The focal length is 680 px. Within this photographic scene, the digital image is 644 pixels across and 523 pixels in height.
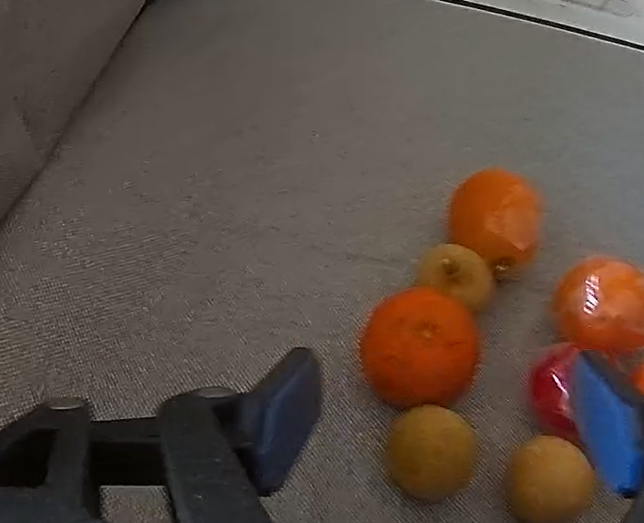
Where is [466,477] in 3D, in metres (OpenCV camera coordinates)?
(0.041, 0.065, 0.191)

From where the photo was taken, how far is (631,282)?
213mm

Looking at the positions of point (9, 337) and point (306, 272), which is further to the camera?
point (306, 272)

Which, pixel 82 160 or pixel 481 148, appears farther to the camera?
pixel 481 148

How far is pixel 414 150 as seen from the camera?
0.951 ft

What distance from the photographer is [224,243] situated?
0.800 ft

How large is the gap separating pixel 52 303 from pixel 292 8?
0.22 meters

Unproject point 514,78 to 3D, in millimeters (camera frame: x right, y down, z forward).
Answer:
(99, -95, 336)

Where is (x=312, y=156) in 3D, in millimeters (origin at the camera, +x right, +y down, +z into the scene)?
(-4, -43, 279)

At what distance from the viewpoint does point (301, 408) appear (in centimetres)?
11.2

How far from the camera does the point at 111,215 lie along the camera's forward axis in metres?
0.23

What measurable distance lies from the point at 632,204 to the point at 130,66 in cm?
23.5

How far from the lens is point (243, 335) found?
22.3 cm

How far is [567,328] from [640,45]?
25.2 cm

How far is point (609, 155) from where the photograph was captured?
307mm

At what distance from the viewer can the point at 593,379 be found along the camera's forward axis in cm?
11.3

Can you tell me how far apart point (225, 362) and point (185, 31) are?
0.17 meters

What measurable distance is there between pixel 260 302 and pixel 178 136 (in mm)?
82

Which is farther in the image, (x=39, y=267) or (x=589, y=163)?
(x=589, y=163)

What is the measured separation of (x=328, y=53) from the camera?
32.4cm

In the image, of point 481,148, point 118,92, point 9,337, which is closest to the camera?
point 9,337

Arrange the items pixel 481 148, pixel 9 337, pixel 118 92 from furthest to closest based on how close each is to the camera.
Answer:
pixel 481 148 → pixel 118 92 → pixel 9 337

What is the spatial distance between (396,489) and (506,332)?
7.5 centimetres
